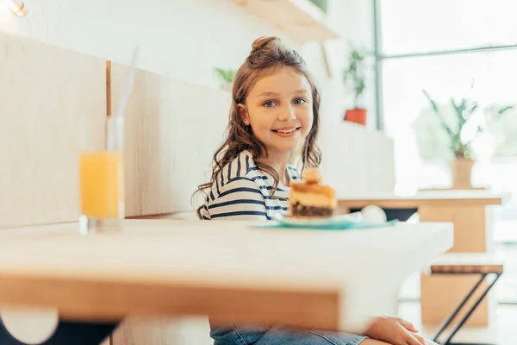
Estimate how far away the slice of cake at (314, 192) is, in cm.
118.7
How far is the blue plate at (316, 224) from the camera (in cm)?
111.0
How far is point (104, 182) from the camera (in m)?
1.055
